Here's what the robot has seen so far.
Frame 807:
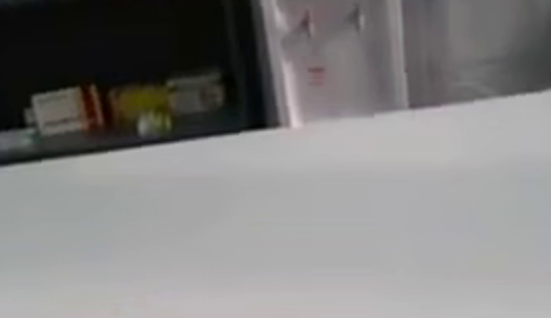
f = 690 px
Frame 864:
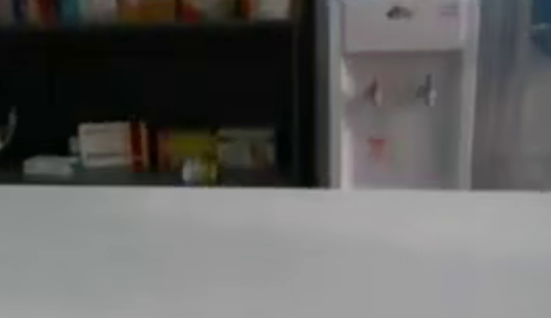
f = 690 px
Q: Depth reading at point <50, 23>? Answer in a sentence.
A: Along the camera's viewing axis, point <50, 23> is 1.62 meters out.
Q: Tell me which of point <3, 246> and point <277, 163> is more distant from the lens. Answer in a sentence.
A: Of point <3, 246> and point <277, 163>, the one farther from the camera is point <277, 163>.
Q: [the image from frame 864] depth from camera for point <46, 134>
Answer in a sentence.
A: From the lens, point <46, 134> is about 1.91 meters away.
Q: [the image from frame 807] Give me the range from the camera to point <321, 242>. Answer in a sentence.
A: Point <321, 242> appears at a camera distance of 0.43 meters.
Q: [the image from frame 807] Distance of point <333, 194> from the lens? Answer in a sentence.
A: From the look of it, point <333, 194> is 0.49 meters from the camera.
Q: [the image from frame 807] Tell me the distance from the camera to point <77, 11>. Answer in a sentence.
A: Seen from the camera, point <77, 11> lies at a depth of 1.83 meters.
